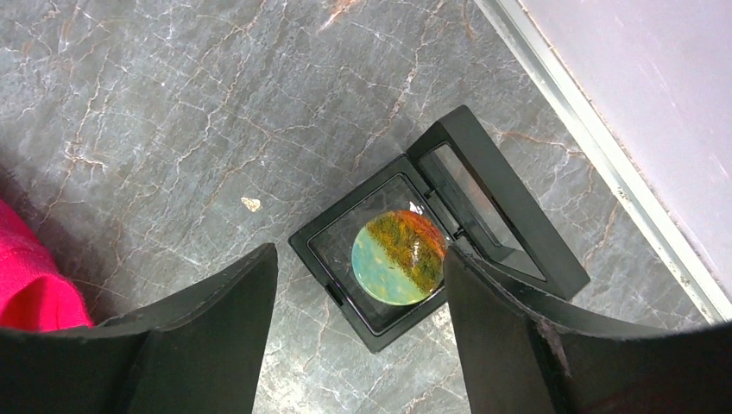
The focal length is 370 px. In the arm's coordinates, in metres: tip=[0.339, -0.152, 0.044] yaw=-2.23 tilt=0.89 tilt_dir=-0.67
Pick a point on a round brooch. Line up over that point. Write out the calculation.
Round brooch: pixel (400, 255)
Going straight down, the gripper lands at: (359, 245)
Error right in the image ≈ 0.019 m
Error up in the image ≈ -0.005 m
Image right, in the arm's axes = (cos(yaw), sin(yaw)) = (cos(-2.23), sin(-2.23)) = (-0.612, -0.790)
Image up, in the arm's axes = (-sin(yaw), cos(yaw)) = (0.790, -0.612)
Move = error right × image right + error up × image up = 0.019 × (-0.612, -0.790) + (-0.005) × (0.790, -0.612) = (-0.016, -0.012) m
Target = tip + move = (0.339, -0.152) + (-0.016, -0.012) = (0.323, -0.164) m
Length of the move = √((-0.016)² + (-0.012)²) = 0.02000 m
Lined up before moving (within 0.02 m)? 0.02000 ≥ 0.02, so no
